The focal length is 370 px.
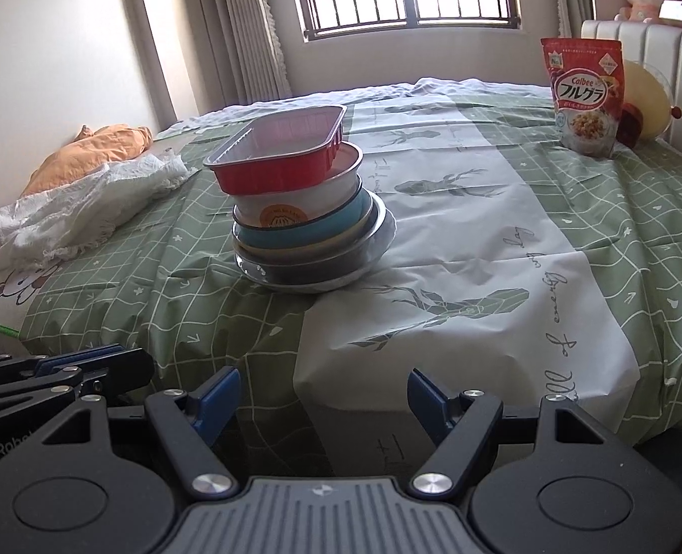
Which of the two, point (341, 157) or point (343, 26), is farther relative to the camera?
point (343, 26)

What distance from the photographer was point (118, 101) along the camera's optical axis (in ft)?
4.662

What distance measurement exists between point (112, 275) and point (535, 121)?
0.975 meters

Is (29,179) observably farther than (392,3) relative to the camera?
No

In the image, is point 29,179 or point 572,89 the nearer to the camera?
point 572,89

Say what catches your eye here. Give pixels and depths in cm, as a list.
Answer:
- orange fabric [92, 152]: 102.7 cm
- red cereal bag [587, 95]: 57.9 cm
- crumpled white lacy cloth [83, 208]: 59.6 cm

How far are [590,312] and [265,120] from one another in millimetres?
406

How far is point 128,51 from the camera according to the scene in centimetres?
142.3

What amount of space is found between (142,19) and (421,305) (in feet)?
6.816

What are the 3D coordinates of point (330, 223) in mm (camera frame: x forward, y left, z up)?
(342, 9, 50)

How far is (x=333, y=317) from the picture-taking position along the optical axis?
337 mm

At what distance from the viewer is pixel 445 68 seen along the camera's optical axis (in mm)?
2047

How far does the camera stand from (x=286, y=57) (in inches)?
86.53

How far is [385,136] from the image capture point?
79.9 cm

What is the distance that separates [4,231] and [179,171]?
556mm

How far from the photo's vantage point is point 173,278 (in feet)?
1.421

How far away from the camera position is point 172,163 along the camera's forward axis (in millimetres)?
715

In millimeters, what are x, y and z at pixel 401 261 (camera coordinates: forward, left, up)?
(402, -66, 17)
